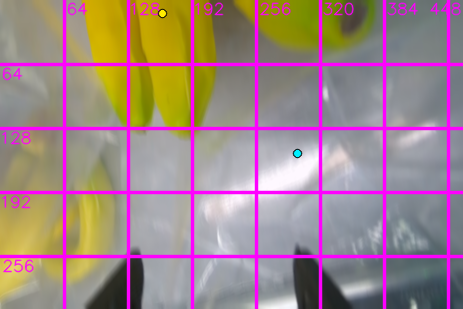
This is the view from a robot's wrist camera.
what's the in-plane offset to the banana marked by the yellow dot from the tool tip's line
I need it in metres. left by 0.025 m, then up by 0.076 m
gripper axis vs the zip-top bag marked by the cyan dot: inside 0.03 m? nope
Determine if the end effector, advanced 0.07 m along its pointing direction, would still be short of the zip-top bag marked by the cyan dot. yep
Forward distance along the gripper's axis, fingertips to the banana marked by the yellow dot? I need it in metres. 0.053 m
